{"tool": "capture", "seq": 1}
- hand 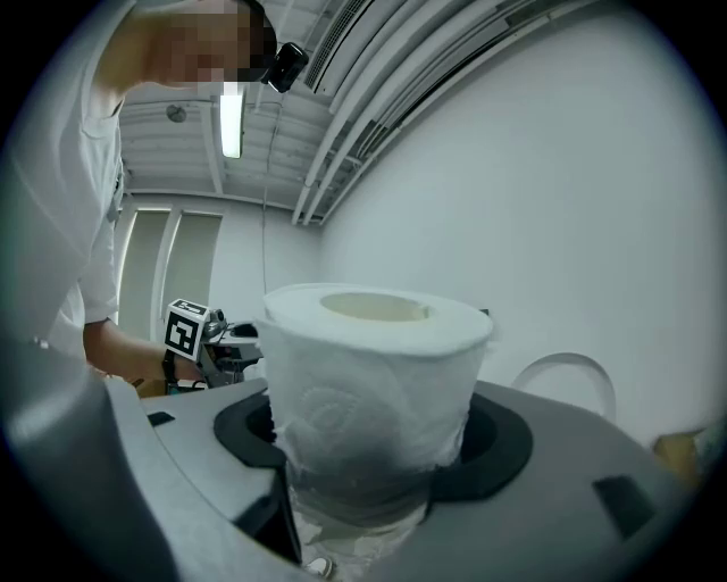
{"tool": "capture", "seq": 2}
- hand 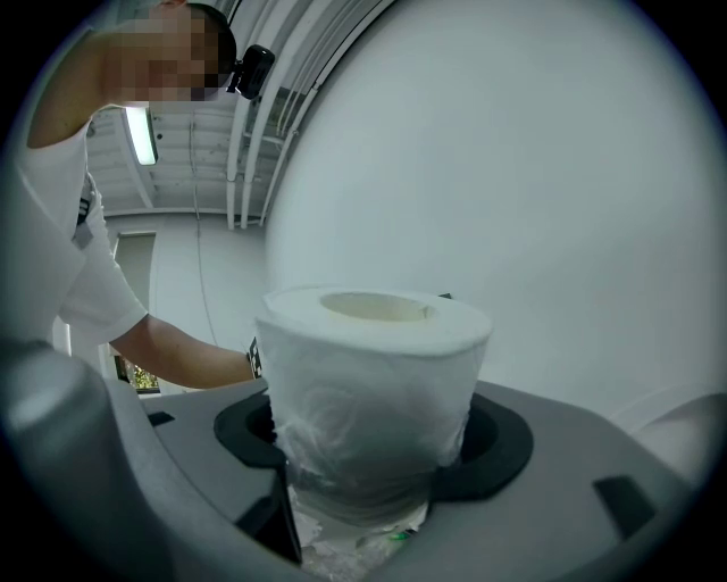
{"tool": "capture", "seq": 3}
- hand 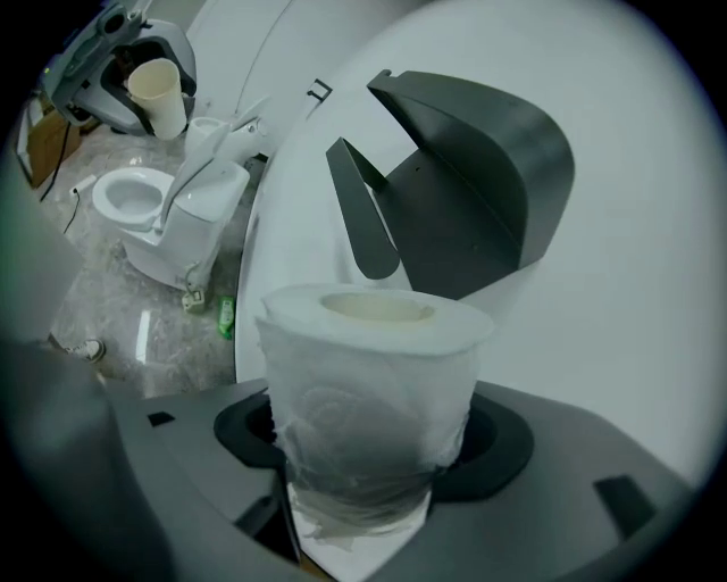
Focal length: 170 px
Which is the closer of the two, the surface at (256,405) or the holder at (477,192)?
surface at (256,405)

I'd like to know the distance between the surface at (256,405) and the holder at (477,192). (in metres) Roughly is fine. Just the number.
0.2

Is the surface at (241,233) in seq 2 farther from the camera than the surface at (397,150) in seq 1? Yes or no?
yes

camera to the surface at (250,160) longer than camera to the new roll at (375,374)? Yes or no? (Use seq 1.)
yes

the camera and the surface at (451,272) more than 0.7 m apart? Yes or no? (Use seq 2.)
no

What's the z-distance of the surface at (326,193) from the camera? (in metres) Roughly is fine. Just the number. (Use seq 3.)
0.3

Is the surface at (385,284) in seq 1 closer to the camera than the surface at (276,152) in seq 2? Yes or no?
yes

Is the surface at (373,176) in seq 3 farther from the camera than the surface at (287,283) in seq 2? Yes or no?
no

